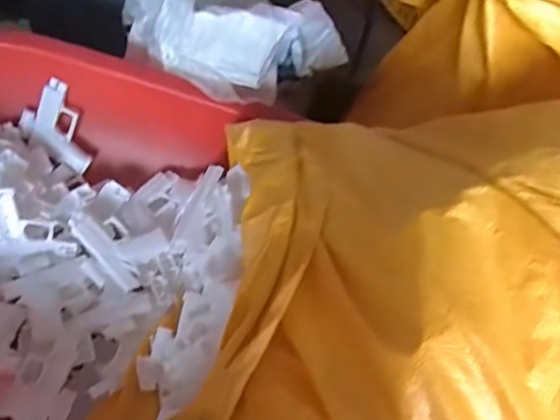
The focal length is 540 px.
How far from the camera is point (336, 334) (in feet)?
1.69

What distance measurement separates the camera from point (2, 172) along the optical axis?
76.4 cm

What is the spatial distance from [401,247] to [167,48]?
0.46 m

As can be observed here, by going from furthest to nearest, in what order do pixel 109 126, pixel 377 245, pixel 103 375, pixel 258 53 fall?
pixel 109 126, pixel 258 53, pixel 103 375, pixel 377 245

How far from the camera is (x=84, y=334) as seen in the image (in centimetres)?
70.2

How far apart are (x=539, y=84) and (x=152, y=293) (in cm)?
56.4

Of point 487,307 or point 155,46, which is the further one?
point 155,46

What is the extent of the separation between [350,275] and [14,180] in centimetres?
52.6

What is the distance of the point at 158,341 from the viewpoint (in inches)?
26.34

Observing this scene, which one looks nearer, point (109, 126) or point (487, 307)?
point (487, 307)

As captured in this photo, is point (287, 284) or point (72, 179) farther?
point (72, 179)

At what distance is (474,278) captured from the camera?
1.644ft

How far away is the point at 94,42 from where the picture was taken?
1438mm

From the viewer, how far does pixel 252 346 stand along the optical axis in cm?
54.1

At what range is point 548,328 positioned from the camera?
1.653 ft

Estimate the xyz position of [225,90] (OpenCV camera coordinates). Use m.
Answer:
(-0.083, -0.166, 0.805)

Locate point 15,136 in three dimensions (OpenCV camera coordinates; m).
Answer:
(-0.425, -0.119, 0.838)

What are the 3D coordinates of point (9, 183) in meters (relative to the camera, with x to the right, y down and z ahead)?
(-0.402, -0.042, 0.763)

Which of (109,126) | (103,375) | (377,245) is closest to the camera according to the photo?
(377,245)

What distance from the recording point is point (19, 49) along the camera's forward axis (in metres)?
0.87

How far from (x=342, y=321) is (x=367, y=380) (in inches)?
2.31

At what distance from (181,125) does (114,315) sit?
348 millimetres

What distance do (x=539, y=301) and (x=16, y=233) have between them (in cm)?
64.6
